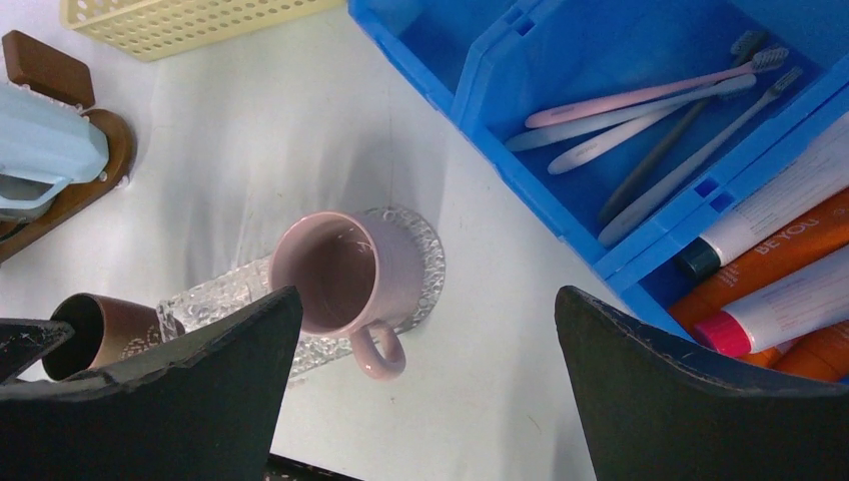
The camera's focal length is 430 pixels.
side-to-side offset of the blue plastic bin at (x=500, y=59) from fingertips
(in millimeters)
45 millimetres right.
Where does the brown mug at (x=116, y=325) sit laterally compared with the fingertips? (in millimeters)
Something like 238 millimetres left.
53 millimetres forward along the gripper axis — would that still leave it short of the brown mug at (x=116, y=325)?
yes
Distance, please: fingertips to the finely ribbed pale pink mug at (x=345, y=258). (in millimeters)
Looks like 251 millimetres.
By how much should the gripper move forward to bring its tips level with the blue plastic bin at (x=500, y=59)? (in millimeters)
Roughly 175 millimetres ahead of the tips.
